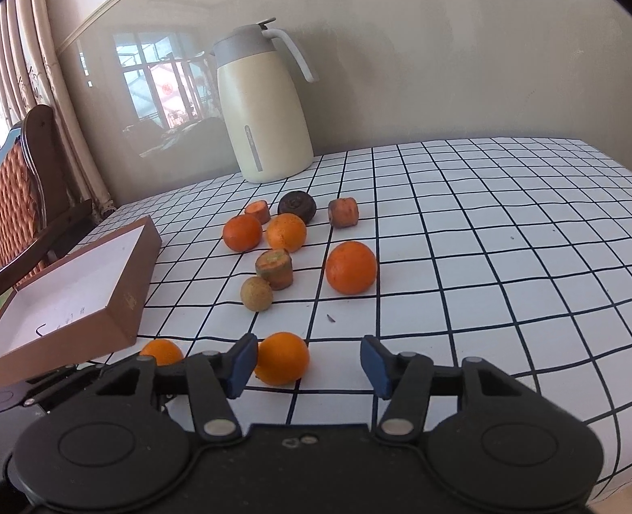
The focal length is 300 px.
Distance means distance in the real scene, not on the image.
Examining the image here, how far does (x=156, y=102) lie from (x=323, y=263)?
1.948 ft

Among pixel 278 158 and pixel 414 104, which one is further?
pixel 414 104

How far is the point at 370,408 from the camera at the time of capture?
0.14 metres

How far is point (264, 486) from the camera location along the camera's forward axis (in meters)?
0.04

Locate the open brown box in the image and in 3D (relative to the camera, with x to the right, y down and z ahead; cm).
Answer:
[75,287], at (-36.8, 4.2, 35.1)

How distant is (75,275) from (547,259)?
0.60m

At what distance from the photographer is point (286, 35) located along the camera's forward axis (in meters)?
0.36

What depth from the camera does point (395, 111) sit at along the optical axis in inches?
19.99

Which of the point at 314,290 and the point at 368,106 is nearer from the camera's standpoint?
the point at 314,290

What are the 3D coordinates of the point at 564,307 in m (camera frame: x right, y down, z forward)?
(0.173, 0.032, 0.155)

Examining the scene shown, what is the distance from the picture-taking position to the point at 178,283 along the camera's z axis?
0.971ft

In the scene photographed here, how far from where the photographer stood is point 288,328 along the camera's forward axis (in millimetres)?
210

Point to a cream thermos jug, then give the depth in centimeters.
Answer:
(263, 113), 42.1 centimeters

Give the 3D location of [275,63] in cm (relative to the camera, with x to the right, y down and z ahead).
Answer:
(-6.1, -30.2, 39.8)

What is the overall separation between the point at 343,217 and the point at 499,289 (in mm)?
162

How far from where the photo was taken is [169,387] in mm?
81

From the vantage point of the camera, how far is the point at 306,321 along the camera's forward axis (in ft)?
0.69

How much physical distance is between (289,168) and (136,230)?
25.5cm

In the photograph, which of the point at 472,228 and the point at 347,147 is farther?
the point at 347,147

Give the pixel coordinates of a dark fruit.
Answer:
(297, 206)

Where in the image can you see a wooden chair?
(22, 185)

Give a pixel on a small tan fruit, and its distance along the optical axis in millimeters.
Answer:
[256, 294], 218 millimeters
